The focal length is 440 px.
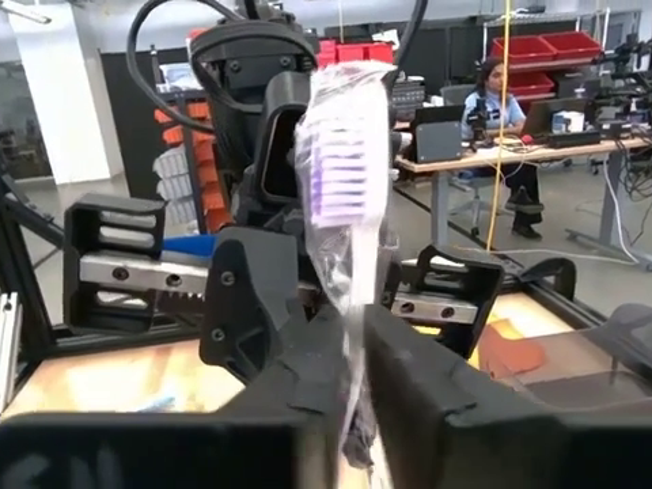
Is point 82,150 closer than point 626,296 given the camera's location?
No

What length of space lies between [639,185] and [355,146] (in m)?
3.368

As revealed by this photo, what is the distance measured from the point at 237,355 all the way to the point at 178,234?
282.6 cm

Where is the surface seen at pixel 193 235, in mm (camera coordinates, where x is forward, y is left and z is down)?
(2504, 767, -51)

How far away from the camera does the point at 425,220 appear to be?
146.36 inches

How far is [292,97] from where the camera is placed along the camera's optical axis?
0.597 ft

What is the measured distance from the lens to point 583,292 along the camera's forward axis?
2.404 m

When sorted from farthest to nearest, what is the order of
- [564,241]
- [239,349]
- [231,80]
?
1. [564,241]
2. [231,80]
3. [239,349]

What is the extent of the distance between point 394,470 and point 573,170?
18.504 feet

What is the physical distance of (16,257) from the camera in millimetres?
550

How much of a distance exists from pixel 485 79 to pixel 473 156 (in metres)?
1.353

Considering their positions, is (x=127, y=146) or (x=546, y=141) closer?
(x=546, y=141)

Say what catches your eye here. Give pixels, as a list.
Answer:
- person (499, 83)

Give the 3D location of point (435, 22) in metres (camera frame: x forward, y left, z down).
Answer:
(4.656, -1.142, -2.336)

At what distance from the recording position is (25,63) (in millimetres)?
4458

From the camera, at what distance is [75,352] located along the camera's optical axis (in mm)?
604

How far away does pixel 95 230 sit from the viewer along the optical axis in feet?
0.554

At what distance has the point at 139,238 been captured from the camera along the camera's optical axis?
17.7 cm
